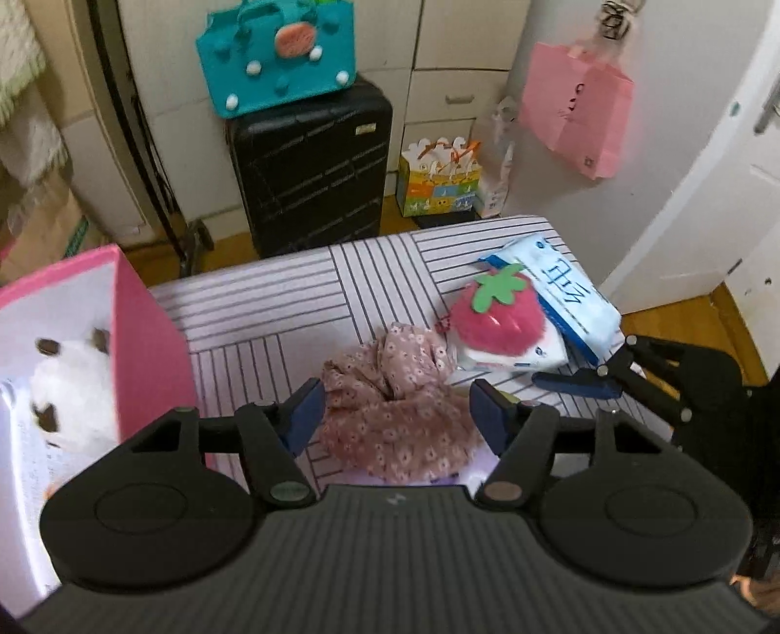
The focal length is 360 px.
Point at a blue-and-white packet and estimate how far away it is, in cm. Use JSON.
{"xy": [570, 298], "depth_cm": 25.6}
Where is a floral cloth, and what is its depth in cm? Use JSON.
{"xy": [394, 421], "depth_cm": 17.3}
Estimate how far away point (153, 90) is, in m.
0.57
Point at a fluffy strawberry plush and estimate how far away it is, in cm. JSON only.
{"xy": [497, 315], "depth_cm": 20.6}
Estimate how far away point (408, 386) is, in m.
0.18
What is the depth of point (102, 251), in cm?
13.5
